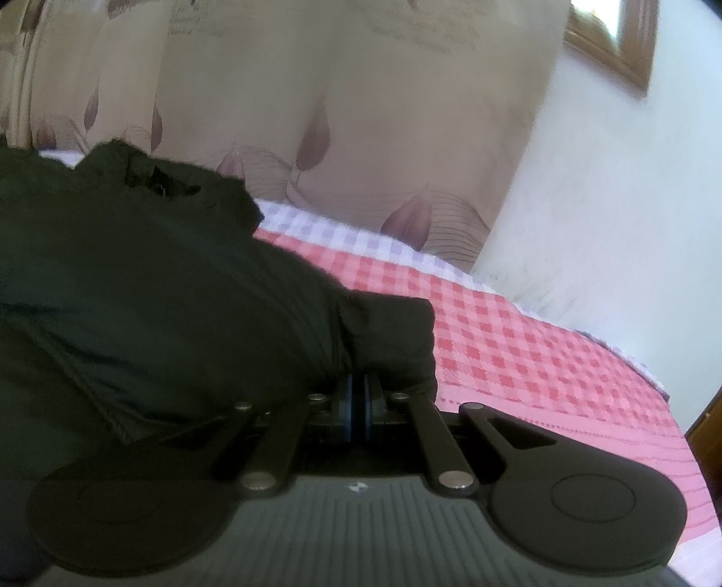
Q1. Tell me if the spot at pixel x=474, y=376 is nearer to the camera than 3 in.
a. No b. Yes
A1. a

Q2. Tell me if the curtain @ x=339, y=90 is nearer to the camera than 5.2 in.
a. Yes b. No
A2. b

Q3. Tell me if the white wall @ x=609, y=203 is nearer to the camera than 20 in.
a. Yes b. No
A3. a

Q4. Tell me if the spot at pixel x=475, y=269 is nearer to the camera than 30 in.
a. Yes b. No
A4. a

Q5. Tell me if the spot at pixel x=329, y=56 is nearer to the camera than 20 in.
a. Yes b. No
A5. a

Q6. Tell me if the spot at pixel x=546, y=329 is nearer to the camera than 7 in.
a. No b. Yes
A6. a

